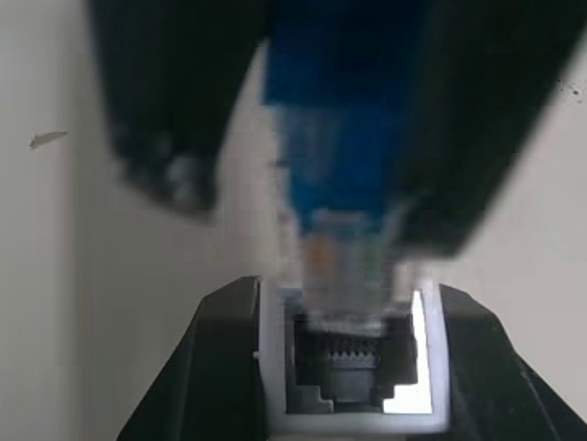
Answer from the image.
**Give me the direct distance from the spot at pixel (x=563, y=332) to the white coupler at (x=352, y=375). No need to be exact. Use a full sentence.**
A string stretched from the spot at pixel (x=563, y=332) to the white coupler at (x=352, y=375) would measure 5 centimetres.

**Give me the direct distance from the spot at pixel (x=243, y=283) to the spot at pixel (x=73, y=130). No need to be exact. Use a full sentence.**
A string stretched from the spot at pixel (x=243, y=283) to the spot at pixel (x=73, y=130) would measure 5 centimetres.

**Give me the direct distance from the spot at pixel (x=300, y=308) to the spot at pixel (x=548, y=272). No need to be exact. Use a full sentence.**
A string stretched from the spot at pixel (x=300, y=308) to the spot at pixel (x=548, y=272) would measure 5 centimetres.

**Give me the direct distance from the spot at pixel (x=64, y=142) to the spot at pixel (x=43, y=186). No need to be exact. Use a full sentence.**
A string stretched from the spot at pixel (x=64, y=142) to the spot at pixel (x=43, y=186) would measure 1 centimetre.

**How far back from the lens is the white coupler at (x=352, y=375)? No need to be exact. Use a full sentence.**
The photo places the white coupler at (x=352, y=375) at a depth of 7 centimetres.

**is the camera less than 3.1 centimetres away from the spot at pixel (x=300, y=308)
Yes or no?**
no

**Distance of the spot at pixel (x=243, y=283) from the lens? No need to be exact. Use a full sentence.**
The distance between the lens and the spot at pixel (x=243, y=283) is 9 centimetres.

